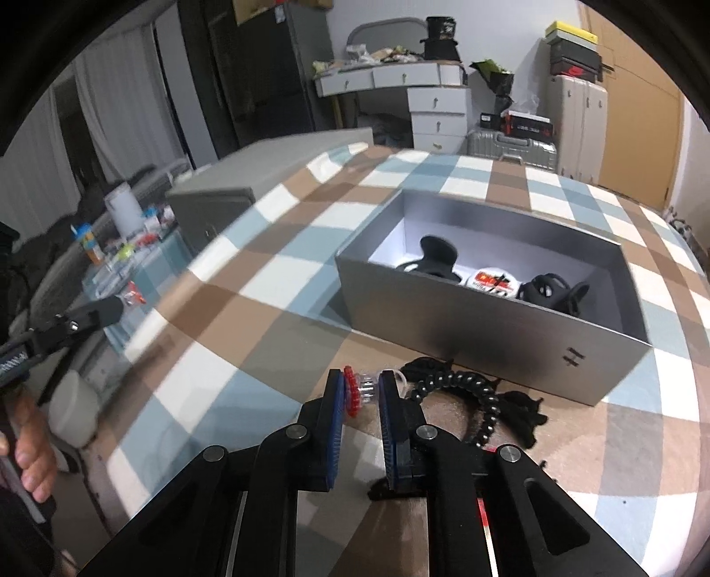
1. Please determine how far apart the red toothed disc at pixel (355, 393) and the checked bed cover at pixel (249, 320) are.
The real-world distance between the red toothed disc at pixel (355, 393) and the checked bed cover at pixel (249, 320) is approximately 14.1 centimeters.
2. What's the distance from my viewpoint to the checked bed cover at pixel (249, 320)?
Looking through the camera, the checked bed cover at pixel (249, 320) is about 21.9 centimeters away.
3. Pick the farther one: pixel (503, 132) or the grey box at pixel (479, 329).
Measured from the camera, the farther of pixel (503, 132) and the grey box at pixel (479, 329) is pixel (503, 132).
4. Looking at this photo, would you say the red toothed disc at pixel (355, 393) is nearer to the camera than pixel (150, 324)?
yes
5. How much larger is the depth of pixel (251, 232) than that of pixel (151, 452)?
The depth gap between pixel (151, 452) and the farther pixel (251, 232) is 19.0 centimeters.
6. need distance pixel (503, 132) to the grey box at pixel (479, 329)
A straight line from pixel (503, 132) to the grey box at pixel (479, 329) would be 140.3 centimeters long.
